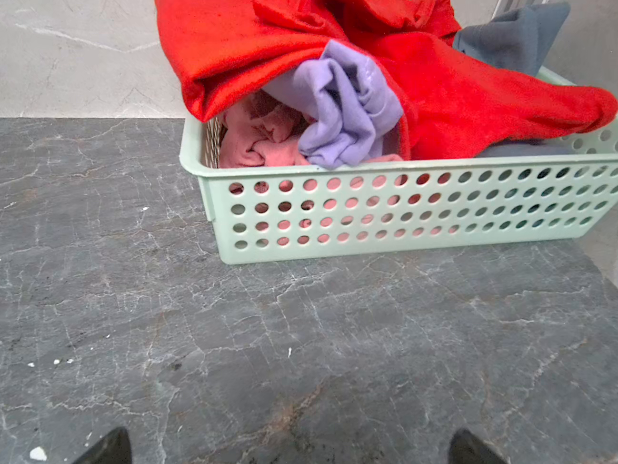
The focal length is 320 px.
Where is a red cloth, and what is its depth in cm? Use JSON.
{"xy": [241, 27], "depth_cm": 16.8}
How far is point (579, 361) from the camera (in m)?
0.20
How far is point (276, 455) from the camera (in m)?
0.16
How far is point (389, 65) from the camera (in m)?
0.26
